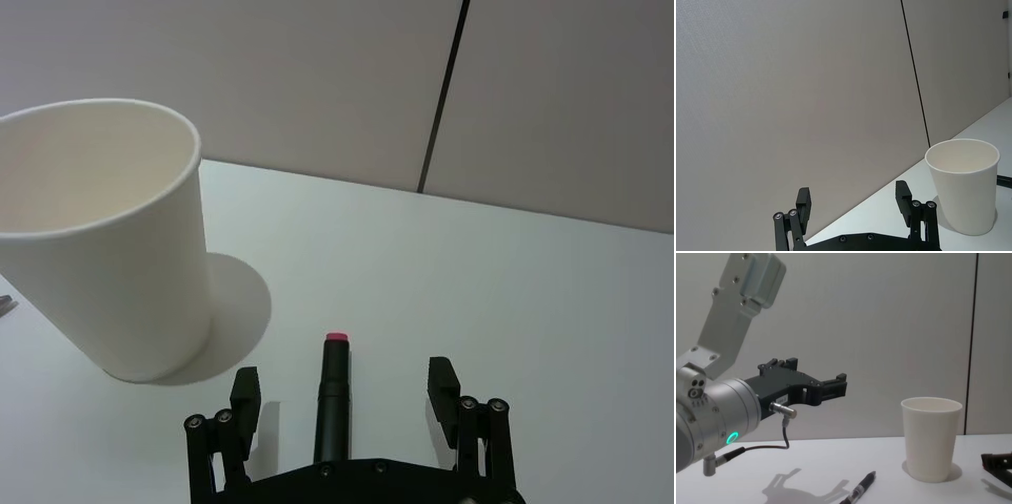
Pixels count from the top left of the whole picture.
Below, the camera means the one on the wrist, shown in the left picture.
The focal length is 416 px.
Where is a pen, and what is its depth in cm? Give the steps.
Pixel: (337, 373)
Edge pixels: (319, 398), (350, 398)
Span in pixels = 350 - 319 = 31 px
Physical span ~ 1.5 cm
Distance from the camera = focal length * physical span / span in pixels = 416 * 1.5 / 31 = 20.1 cm
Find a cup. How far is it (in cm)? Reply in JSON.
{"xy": [117, 243], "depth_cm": 15.0}
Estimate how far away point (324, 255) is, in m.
0.292
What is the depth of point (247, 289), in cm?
26.9
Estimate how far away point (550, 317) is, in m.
0.264
